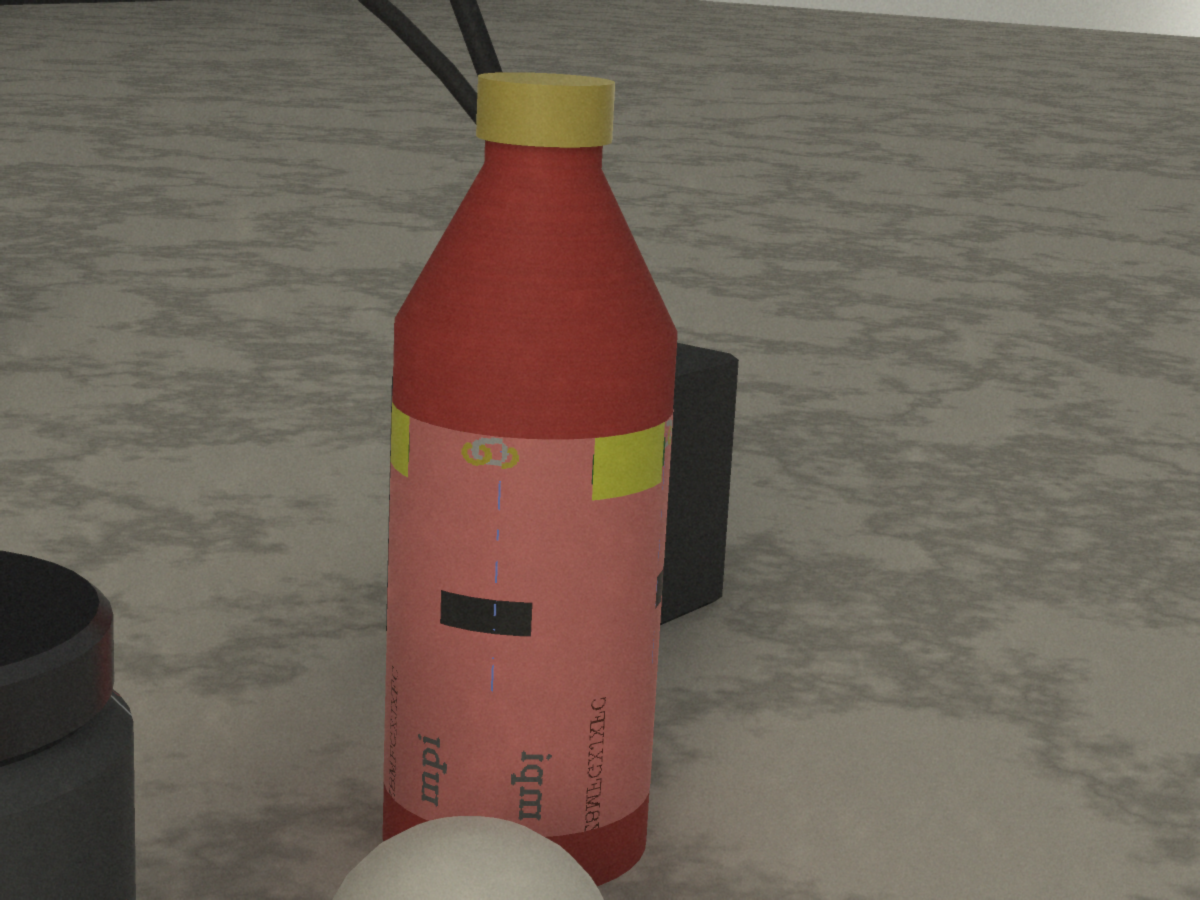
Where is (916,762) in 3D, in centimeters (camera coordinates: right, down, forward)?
(8.5, 8.4, 53.5)

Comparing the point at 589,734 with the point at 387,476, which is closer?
the point at 589,734

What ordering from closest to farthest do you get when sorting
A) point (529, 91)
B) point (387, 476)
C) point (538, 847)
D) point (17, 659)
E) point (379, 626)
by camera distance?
point (17, 659), point (538, 847), point (529, 91), point (379, 626), point (387, 476)

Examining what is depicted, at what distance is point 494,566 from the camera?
43.1cm

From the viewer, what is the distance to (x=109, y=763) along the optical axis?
11.57 inches

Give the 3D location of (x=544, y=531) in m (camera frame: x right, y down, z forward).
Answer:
(-0.012, 0.018, 0.428)

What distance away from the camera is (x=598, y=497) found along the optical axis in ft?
1.411

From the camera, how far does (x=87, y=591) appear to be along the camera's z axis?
0.307 meters

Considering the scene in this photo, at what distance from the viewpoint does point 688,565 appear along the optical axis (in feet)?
2.065

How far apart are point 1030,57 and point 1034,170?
1.692 meters

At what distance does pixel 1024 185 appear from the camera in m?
1.739

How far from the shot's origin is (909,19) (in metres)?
4.565

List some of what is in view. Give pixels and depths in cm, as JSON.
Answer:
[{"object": "bottle", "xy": [530, 493], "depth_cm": 42.6}]

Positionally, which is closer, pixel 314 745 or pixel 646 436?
pixel 646 436

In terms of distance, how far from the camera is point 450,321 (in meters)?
0.424

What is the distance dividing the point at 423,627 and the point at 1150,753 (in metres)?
0.223

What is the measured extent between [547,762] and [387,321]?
0.632 metres

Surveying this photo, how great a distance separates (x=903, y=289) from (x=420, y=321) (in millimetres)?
823
